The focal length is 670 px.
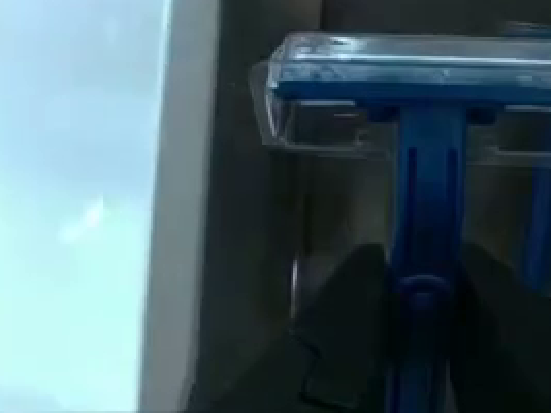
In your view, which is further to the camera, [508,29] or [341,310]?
[508,29]

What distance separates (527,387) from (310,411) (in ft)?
0.074

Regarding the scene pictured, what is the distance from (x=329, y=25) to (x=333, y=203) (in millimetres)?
59

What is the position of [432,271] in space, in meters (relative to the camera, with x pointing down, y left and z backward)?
(0.009, -0.022, -0.092)

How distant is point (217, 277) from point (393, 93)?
0.167m

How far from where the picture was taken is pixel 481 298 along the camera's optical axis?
8.2 cm

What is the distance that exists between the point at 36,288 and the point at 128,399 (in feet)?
0.186

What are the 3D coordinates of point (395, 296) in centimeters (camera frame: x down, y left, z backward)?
(1.2, -1.6, -9.0)

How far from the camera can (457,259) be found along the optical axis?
9.2 cm

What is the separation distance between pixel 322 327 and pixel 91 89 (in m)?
0.204

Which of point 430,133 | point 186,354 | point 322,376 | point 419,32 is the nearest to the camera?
point 322,376

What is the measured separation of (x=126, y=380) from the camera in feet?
0.863

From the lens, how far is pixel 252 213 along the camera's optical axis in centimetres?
24.0

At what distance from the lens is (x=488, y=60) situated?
8.7 centimetres

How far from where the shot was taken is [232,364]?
9.73 inches

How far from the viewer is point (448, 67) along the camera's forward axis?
0.088m

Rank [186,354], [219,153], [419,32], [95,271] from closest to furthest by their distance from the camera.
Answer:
1. [186,354]
2. [419,32]
3. [219,153]
4. [95,271]

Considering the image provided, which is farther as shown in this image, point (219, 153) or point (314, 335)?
point (219, 153)

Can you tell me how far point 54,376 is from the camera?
276 mm

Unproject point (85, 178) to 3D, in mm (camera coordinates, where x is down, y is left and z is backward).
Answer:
(-11, 70, -263)

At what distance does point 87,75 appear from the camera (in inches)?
10.17

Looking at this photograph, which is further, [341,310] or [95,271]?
[95,271]

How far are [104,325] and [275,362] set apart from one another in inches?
8.17
